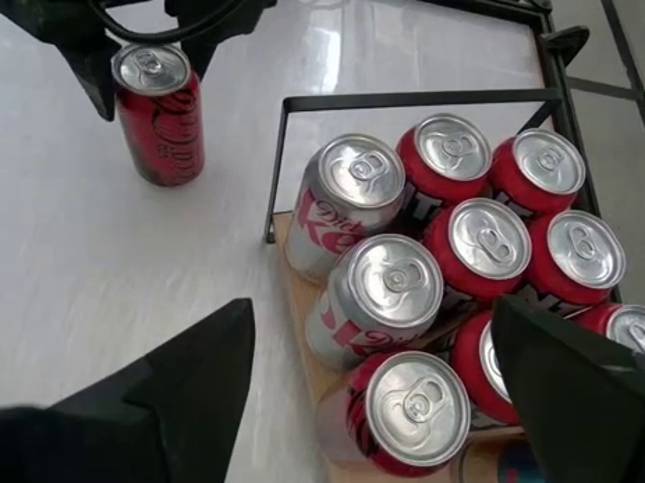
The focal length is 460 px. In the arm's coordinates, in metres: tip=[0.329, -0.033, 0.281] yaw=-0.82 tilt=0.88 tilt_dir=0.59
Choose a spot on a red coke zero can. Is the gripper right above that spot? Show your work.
Red coke zero can: pixel (392, 416)
Where the gripper would land: (276, 449)
Offset right in the image ~ 0.042 m
Offset up in the image ~ -0.001 m
Image right, in the arm's axes = (cos(yaw), sin(yaw)) = (cos(-0.82), sin(-0.82)) = (0.682, -0.731)
Image up, in the arm's axes = (-sin(yaw), cos(yaw)) = (0.731, 0.682)
Move = offset right * image right + offset up * image up = 0.042 * (0.682, -0.731) + (-0.001) * (0.731, 0.682) = (0.028, -0.031) m
Target = tip + move = (0.329, -0.033) + (0.028, -0.031) = (0.357, -0.064) m
Distance to move = sqrt(0.028**2 + (-0.031)**2) = 0.042 m
Lined up (within 0.02 m)? 0.042 >= 0.02, so no
